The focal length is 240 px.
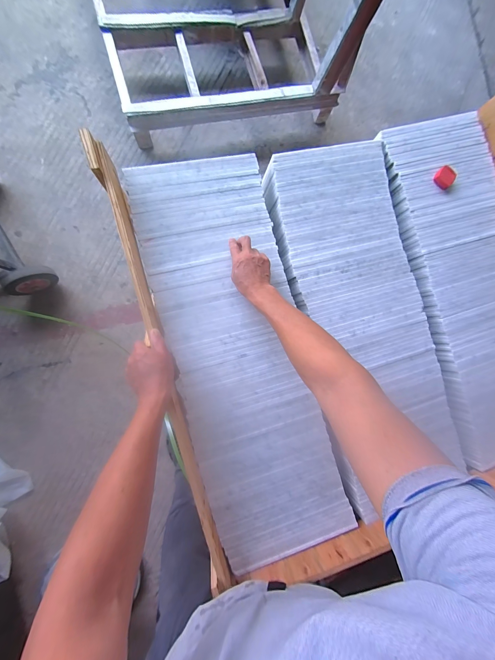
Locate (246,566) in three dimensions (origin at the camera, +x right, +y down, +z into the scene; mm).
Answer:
(-2, 529, 540)

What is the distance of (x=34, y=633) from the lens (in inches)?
7.74

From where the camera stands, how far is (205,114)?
1.198 meters

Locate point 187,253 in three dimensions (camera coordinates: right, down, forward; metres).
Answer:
(-0.136, -0.173, 0.546)

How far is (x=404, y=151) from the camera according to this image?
654 millimetres

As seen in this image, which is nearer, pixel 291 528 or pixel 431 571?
pixel 431 571

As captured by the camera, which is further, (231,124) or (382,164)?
(231,124)

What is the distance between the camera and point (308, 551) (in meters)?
0.562

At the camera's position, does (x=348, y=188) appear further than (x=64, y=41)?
No

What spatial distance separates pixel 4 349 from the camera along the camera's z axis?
1.133m

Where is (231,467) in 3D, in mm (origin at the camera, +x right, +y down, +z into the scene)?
(-36, 310, 543)

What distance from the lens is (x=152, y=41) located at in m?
1.209

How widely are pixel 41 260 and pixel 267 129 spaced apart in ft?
4.674

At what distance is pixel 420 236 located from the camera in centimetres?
65.9

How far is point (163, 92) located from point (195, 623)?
206.3cm

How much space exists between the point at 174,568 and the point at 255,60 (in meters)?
2.083

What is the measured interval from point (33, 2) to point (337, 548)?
8.802ft

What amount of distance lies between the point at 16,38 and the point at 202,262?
1839mm

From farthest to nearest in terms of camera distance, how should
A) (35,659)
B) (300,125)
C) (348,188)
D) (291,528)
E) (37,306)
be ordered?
(300,125)
(37,306)
(348,188)
(291,528)
(35,659)

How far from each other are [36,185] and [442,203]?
169.5 cm

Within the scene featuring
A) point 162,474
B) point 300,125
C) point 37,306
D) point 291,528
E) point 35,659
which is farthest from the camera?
point 300,125

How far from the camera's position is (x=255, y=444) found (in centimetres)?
55.2

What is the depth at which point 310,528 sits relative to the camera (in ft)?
1.849
